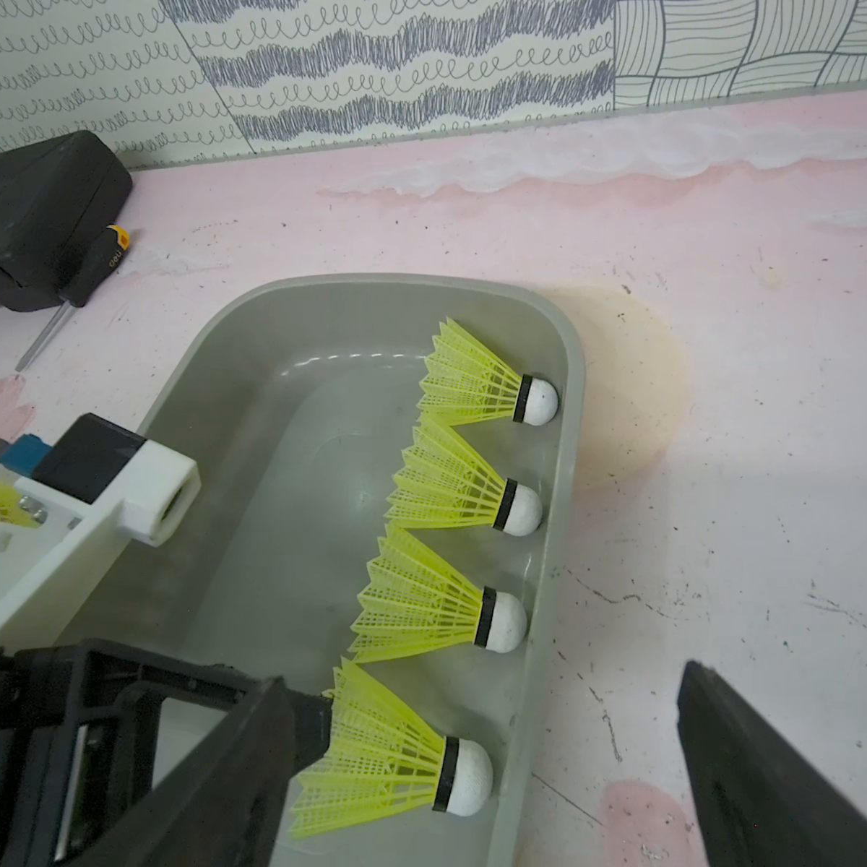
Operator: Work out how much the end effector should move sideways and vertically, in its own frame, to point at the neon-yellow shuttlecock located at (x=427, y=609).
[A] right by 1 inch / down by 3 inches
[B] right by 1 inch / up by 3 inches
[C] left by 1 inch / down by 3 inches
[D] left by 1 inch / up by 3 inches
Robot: [C] left by 1 inch / down by 3 inches
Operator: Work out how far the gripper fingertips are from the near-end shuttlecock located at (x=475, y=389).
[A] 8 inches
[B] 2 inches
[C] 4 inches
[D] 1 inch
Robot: [A] 8 inches
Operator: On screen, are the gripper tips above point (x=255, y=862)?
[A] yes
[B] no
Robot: [A] yes
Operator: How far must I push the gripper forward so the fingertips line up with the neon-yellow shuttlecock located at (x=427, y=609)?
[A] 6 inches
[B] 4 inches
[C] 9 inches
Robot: [B] 4 inches
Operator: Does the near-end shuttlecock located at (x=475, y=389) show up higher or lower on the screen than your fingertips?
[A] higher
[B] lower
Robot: [A] higher
